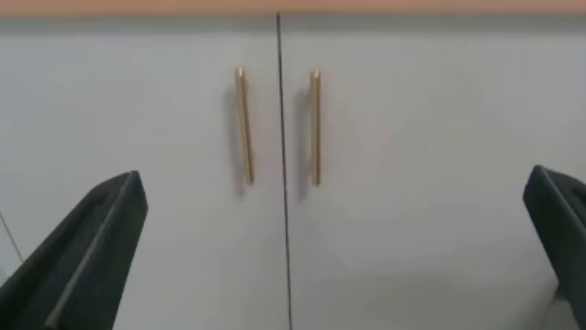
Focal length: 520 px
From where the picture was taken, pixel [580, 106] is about 59.5 cm away.
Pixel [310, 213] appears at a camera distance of 70.6 cm.
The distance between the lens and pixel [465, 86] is 58.7 cm.
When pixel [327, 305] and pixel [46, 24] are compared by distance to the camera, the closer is pixel [46, 24].
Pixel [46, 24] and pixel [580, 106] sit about 61.3 cm from each other.
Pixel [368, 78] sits 58.7 cm from the camera.
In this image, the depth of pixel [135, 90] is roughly 61.1 cm.
